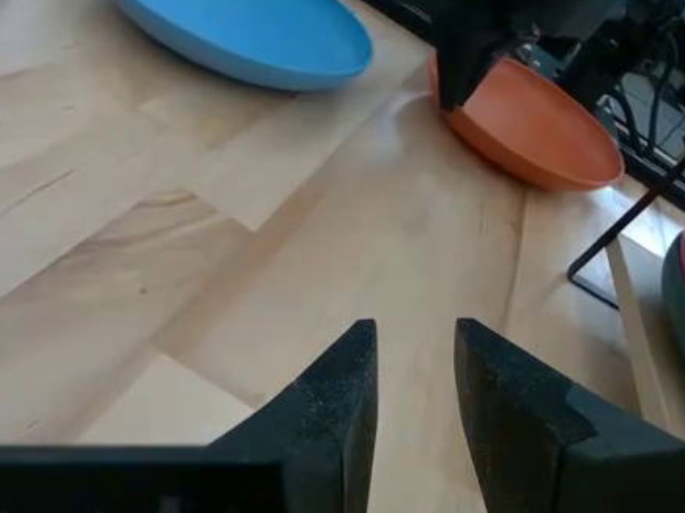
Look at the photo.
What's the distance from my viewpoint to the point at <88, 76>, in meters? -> Maybe 0.268 m.
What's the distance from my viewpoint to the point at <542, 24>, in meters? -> Maybe 0.310 m.
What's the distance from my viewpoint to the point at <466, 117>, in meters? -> Maybe 0.391 m.
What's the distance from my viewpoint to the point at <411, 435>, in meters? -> Maybe 0.205 m.
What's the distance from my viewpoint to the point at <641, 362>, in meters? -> Maybe 0.235 m.
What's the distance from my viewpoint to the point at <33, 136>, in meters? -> Maybe 0.227 m.
